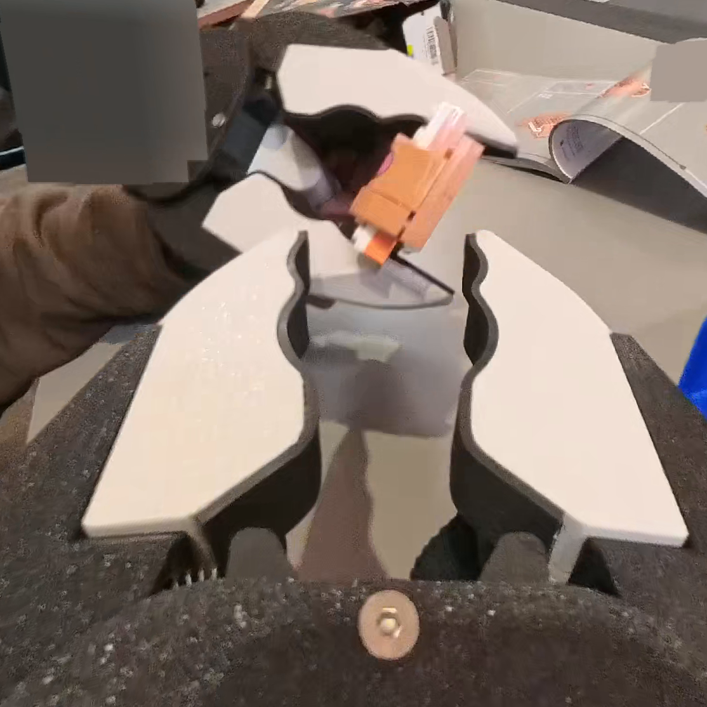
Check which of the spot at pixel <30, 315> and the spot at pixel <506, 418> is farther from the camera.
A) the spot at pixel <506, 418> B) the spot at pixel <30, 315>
B
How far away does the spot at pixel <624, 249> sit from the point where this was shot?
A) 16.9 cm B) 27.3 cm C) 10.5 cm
B
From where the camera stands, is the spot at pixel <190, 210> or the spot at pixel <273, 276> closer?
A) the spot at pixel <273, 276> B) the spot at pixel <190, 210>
A
